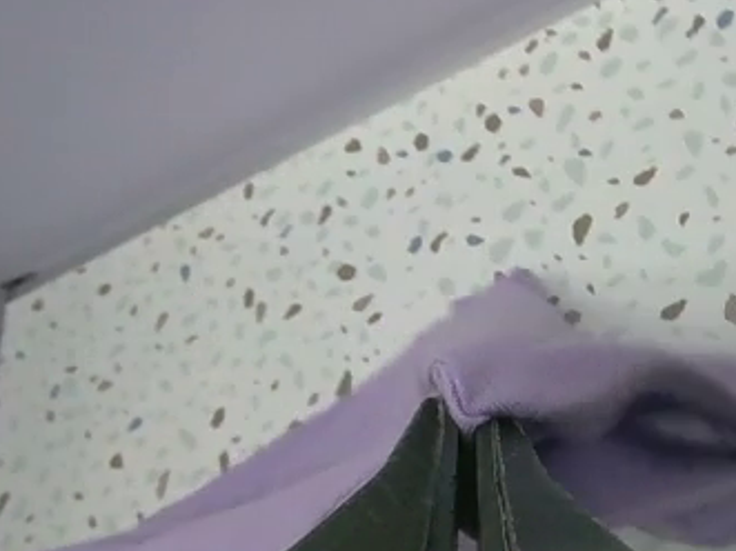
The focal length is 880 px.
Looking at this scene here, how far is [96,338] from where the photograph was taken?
3.081ft

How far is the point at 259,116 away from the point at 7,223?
0.327 meters

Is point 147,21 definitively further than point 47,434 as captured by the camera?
No

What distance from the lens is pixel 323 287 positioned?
0.769 meters

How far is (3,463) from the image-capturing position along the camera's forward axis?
3.143 feet

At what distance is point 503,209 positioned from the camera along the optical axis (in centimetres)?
68.2

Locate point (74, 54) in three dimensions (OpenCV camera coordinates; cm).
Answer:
(-24.5, -18.6, 77.7)

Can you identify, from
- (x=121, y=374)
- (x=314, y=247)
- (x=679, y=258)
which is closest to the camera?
(x=679, y=258)

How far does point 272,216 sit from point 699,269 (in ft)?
1.381

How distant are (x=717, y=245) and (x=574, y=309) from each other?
108mm

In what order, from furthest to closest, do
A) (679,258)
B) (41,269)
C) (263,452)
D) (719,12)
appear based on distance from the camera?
1. (41,269)
2. (263,452)
3. (719,12)
4. (679,258)

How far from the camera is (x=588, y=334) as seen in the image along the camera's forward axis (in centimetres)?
59.7

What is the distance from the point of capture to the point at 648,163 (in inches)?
24.33

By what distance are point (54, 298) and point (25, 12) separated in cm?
37.3

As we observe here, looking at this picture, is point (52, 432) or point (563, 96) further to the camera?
point (52, 432)

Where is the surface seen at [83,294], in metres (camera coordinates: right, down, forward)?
(-0.303, 0.021, 0.984)

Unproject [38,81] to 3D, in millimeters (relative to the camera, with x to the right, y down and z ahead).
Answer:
(-283, -168, 802)

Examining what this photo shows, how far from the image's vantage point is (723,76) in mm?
606

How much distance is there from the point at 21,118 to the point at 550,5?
489 mm

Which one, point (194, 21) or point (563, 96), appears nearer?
point (563, 96)

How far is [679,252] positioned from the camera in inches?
22.72

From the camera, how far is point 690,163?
597mm

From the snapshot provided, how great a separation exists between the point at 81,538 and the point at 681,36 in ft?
2.250
